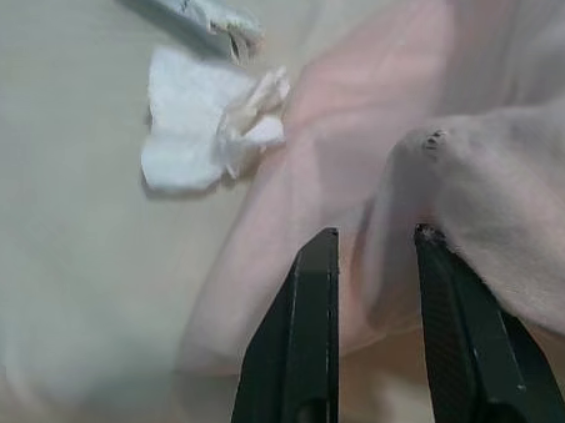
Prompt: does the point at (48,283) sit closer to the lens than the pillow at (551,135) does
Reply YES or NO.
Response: NO

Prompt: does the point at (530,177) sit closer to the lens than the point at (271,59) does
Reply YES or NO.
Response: YES

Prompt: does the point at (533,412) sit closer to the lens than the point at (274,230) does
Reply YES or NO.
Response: YES

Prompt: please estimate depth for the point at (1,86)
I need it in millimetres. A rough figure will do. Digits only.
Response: 261

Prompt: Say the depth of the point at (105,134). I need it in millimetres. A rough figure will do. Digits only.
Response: 229

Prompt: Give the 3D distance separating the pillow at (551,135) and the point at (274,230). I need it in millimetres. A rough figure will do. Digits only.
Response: 102

